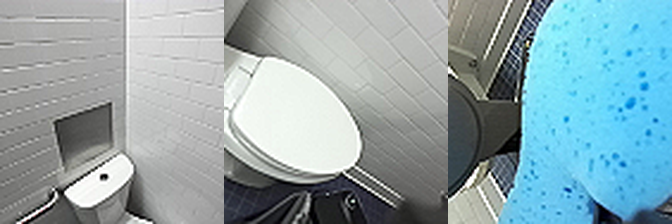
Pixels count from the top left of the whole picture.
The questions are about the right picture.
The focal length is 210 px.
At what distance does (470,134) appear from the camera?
0.214 metres

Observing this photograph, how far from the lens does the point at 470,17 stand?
44.84 inches

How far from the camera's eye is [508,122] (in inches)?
11.15

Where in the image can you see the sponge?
(635, 101)

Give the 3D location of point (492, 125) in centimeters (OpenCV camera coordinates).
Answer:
(-8.3, 1.6, 26.5)

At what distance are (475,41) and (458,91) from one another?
45.58 inches

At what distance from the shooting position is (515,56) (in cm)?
117.3

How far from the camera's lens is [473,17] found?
3.757 ft

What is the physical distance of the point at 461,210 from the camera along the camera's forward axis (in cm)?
108.6

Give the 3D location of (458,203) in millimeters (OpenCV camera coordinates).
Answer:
(-517, 472, 1108)

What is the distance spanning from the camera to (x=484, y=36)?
1245mm

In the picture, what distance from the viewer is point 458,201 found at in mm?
1114
